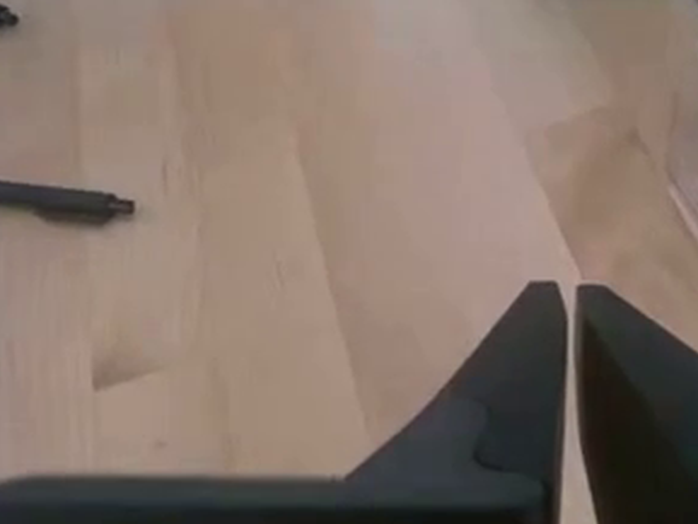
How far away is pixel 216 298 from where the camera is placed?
0.32 metres

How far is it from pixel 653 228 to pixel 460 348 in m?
0.09

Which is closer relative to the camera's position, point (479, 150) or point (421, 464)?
point (421, 464)

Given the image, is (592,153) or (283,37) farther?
(283,37)

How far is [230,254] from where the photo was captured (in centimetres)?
32.3

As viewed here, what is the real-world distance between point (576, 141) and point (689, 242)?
6.4 centimetres

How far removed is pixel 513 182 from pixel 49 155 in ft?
0.67

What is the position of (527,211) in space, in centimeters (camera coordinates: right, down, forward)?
(7.1, -2.0, 30.3)

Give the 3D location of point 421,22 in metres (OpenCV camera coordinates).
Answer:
(0.034, -0.112, 0.364)

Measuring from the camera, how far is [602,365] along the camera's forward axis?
0.278 ft

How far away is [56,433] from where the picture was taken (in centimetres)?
30.3

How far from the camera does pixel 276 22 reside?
1.257ft

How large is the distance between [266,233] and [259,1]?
0.14m

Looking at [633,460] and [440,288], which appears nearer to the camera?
[633,460]

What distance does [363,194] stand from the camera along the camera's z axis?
324 mm

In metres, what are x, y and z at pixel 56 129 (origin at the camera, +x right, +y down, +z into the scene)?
(-0.128, -0.060, 0.377)

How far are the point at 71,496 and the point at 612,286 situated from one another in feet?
0.87

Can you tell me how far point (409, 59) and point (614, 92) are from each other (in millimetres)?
94

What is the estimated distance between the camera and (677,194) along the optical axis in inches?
11.49

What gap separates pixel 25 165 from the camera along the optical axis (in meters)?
0.37

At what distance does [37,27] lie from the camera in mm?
416

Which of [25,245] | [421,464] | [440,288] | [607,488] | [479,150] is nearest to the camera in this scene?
[421,464]

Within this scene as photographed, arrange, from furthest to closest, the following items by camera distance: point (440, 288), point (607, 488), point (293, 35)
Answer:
point (293, 35) → point (440, 288) → point (607, 488)
